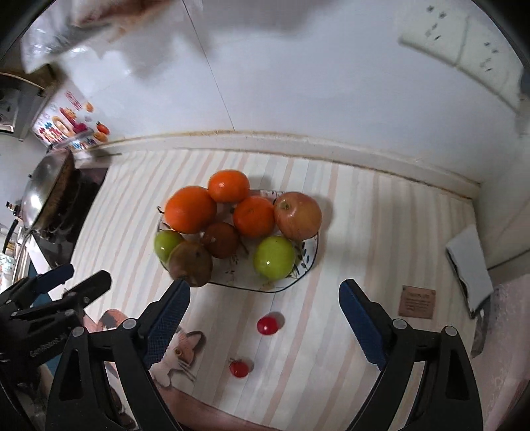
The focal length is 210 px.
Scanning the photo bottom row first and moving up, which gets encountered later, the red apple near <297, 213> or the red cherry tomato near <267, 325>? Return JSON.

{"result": "the red apple"}

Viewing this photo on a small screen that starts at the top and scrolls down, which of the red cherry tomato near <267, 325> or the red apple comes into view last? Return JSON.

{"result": "the red cherry tomato"}

